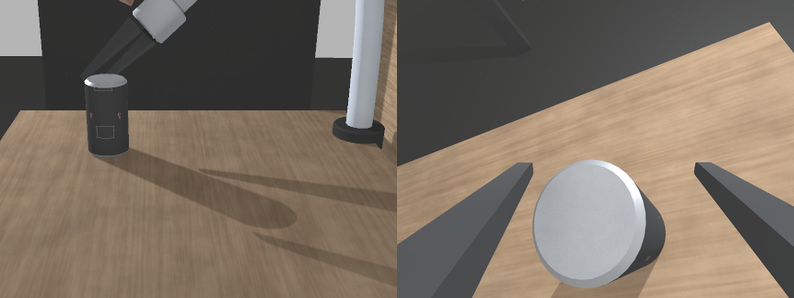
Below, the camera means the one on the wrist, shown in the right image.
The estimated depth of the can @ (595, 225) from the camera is 0.4 feet.
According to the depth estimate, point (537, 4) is 7.2 feet from the camera.
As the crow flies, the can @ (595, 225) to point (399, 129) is 9.5 feet.
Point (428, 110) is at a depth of 7.2 feet.
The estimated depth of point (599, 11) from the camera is 6.0 feet.
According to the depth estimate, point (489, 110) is 6.1 feet from the camera.
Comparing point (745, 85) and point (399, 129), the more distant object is point (399, 129).
